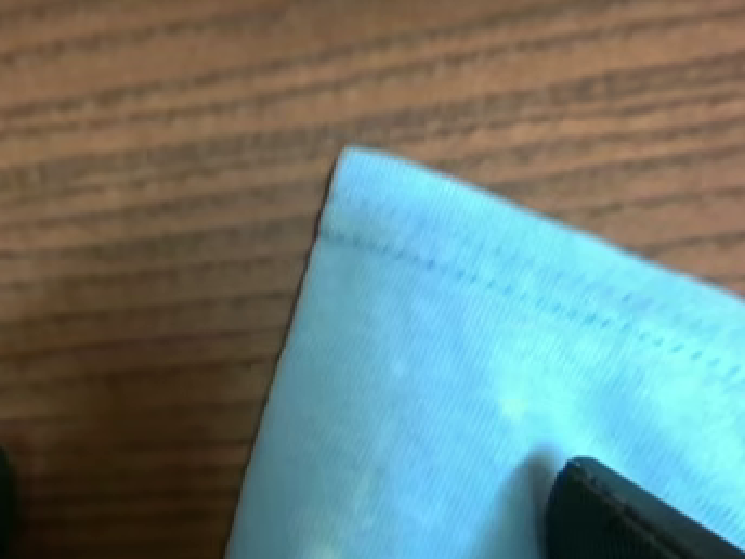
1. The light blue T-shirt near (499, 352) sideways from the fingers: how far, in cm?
right 3.4
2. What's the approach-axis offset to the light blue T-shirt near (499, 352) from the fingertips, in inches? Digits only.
0.8
